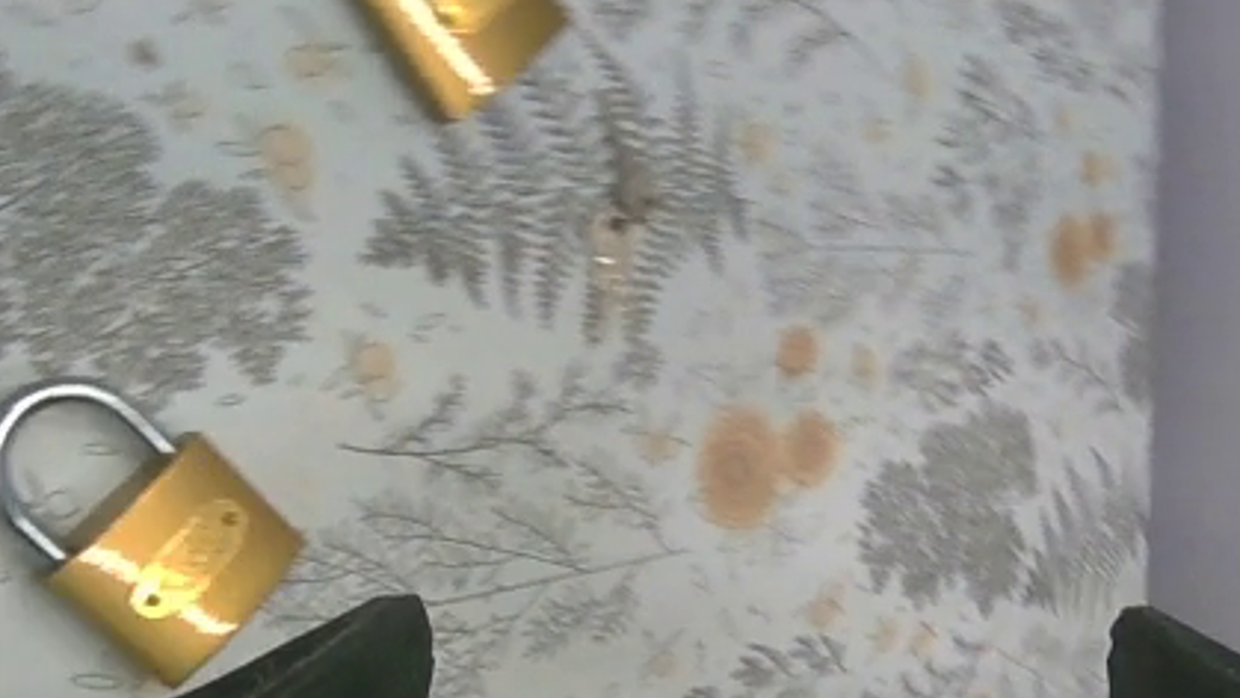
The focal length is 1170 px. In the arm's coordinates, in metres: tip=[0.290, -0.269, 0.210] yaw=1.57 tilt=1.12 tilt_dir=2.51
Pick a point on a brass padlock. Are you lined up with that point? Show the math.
Brass padlock: at (184, 551)
Going straight down, the gripper lands at: (159, 535)
Gap right in the image ≈ 0.005 m
Gap up in the image ≈ -0.004 m
Image right, in the arm's axes = (cos(yaw), sin(yaw)) = (cos(1.57), sin(1.57)) = (0.001, 1.000)
Image up, in the arm's axes = (-sin(yaw), cos(yaw)) = (-1.000, 0.001)
Move = gap right × image right + gap up × image up = 0.005 × (0.001, 1.000) + (-0.004) × (-1.000, 0.001) = (0.004, 0.005) m
Goal = tip + move = (0.290, -0.269) + (0.004, 0.005) = (0.294, -0.264) m
Length of the move = √(0.004² + 0.005²) = 0.006 m
Lined up (within 0.02 m)? 0.006 < 0.02, so yes
